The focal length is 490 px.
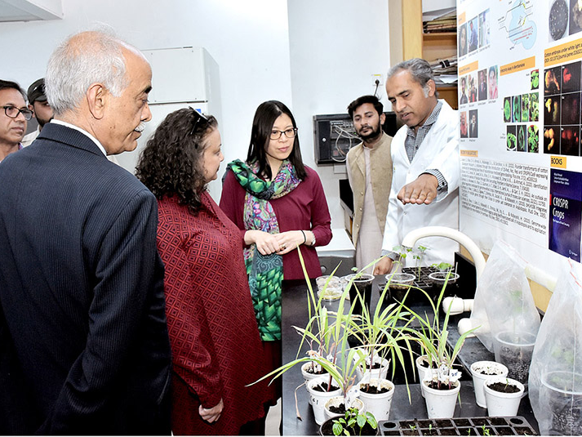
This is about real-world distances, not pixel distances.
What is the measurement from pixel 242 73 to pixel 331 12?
1.02 m

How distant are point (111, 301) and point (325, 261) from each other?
2.71m

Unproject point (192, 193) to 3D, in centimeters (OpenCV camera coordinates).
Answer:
(-31, -8, 153)

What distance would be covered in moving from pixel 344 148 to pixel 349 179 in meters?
0.52

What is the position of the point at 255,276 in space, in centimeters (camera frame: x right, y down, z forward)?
(-15, 25, 209)

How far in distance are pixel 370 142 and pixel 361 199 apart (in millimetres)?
409

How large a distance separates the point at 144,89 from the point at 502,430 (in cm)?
97

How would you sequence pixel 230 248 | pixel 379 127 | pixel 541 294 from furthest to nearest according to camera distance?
pixel 379 127 → pixel 230 248 → pixel 541 294

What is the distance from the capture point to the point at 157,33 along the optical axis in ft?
12.2

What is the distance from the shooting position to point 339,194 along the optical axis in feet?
14.2

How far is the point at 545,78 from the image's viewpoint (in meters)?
1.21

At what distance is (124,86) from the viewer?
1053 millimetres

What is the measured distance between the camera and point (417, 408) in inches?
39.2

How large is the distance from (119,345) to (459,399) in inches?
26.8

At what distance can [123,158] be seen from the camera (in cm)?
348

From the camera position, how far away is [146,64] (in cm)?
111

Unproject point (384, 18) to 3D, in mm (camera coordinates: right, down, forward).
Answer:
(790, -1698, 4203)

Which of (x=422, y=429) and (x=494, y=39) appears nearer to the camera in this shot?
(x=422, y=429)

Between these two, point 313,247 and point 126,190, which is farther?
point 313,247

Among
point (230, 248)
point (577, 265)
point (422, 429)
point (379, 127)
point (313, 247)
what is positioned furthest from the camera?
point (379, 127)

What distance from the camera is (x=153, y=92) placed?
329cm

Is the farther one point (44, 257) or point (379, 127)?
point (379, 127)

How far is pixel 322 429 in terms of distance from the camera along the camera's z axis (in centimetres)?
86
